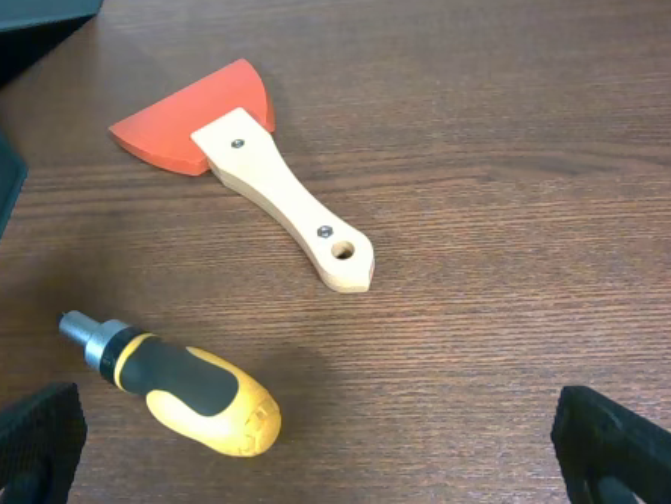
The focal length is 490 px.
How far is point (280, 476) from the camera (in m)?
0.18
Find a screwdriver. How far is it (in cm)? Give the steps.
Position in the image: (189, 383)
Edge pixels: (151, 412), (183, 347)
Apparent span = √((183 − 151)² + (412 − 347)²) = 72 px
True span ≈ 2.5 cm
Depth = focal length × true span / apparent span = 490 × 2.5 / 72 = 17.0 cm
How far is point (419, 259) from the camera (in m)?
0.23
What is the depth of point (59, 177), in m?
0.28
